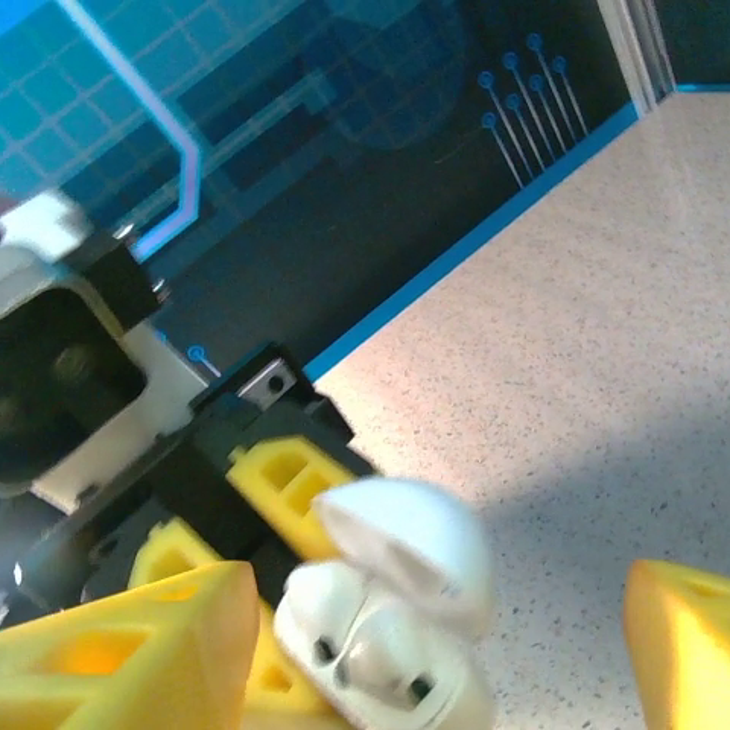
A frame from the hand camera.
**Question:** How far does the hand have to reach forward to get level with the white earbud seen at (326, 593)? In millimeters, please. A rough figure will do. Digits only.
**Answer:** 11

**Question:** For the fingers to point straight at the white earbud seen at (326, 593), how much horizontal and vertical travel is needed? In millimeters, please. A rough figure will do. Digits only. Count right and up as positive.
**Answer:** (-21, -13)

